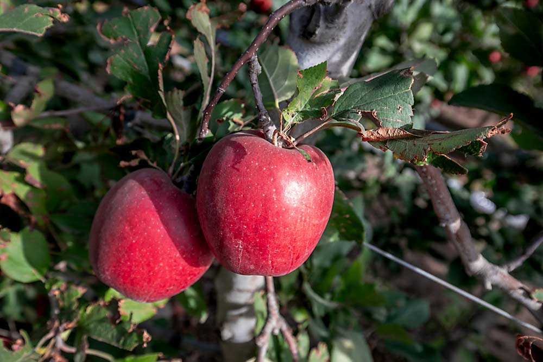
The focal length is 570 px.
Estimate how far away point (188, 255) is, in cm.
34.8
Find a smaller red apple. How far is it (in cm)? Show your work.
Position in the image: (148, 237)
Opposite edges: (133, 172), (161, 298)
Size in the image = √((161 − 133)² + (298 − 172)²) = 129 px
True size ≈ 7.8 cm
Distance from the camera = focal length × true size ÷ size in the image = 570 × 7.8 ÷ 129 = 34.5 cm
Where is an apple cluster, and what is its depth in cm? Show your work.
Position in the image: (219, 222)
Opposite edges: (89, 256), (332, 183)
Size in the image = √((332 − 89)² + (256 − 183)²) = 254 px
True size ≈ 14.1 cm
Distance from the camera = focal length × true size ÷ size in the image = 570 × 14.1 ÷ 254 = 31.6 cm
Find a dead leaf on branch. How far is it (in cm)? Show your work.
Position in the image: (434, 143)
Opposite edges: (363, 140), (510, 130)
Size in the image = √((510 − 363)² + (140 − 130)²) = 147 px
True size ≈ 7.1 cm
Distance from the camera = focal length × true size ÷ size in the image = 570 × 7.1 ÷ 147 = 27.5 cm
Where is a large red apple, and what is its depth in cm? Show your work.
Position in the image: (263, 204)
Opposite edges: (251, 131), (276, 275)
Size in the image = √((276 − 251)² + (275 − 131)²) = 146 px
True size ≈ 7.8 cm
Distance from the camera = focal length × true size ÷ size in the image = 570 × 7.8 ÷ 146 = 30.5 cm
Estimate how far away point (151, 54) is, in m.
0.389
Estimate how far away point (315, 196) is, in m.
0.307
